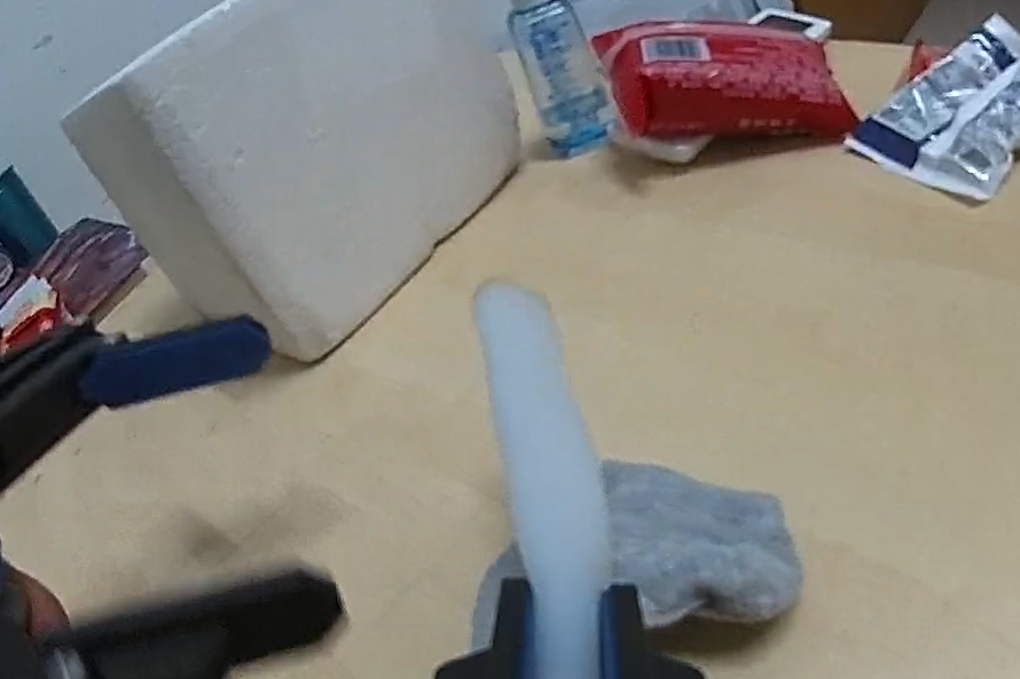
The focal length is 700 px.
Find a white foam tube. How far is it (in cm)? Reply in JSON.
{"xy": [549, 466], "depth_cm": 12.8}
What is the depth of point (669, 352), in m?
0.243
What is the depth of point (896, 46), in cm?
35.9
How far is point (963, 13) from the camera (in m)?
2.080
